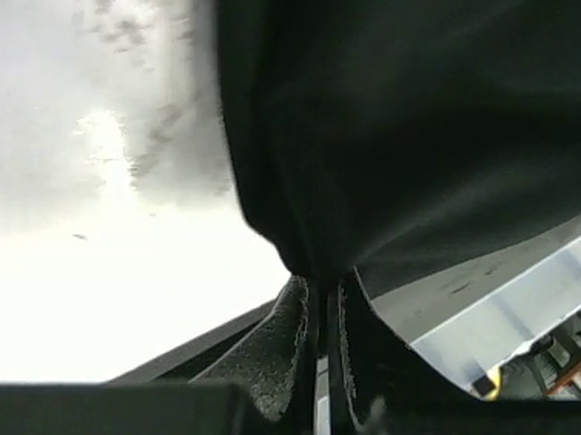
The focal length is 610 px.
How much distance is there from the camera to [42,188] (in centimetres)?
12.0

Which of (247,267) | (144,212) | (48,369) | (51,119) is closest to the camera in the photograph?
(51,119)

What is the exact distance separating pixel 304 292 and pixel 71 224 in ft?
0.17

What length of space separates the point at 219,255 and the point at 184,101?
0.07 m

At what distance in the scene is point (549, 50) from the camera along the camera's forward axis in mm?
161

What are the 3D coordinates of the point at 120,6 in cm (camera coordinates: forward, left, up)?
(9.9, 2.7, 3.4)

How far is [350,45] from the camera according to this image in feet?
0.40

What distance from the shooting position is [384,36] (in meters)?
0.12

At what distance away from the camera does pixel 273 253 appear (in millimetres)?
199

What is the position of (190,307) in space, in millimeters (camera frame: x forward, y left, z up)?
(194, 31, -28)

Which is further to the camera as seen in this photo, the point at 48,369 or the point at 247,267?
the point at 247,267

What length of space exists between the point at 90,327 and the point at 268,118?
0.266 ft

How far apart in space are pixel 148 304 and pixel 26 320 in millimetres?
36

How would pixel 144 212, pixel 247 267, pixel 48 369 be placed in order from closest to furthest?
1. pixel 144 212
2. pixel 48 369
3. pixel 247 267

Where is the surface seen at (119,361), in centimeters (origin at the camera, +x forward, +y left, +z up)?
(19.4, 5.3, -4.5)

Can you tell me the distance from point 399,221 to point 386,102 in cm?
3.6

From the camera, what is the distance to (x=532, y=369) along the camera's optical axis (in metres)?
3.73

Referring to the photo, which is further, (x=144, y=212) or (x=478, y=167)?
(x=478, y=167)

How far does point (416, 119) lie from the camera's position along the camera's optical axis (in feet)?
0.52

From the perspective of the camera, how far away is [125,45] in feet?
0.34

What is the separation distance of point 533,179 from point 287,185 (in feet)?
0.34

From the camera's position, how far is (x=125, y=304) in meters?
0.17

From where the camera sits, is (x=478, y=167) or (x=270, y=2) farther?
(x=478, y=167)
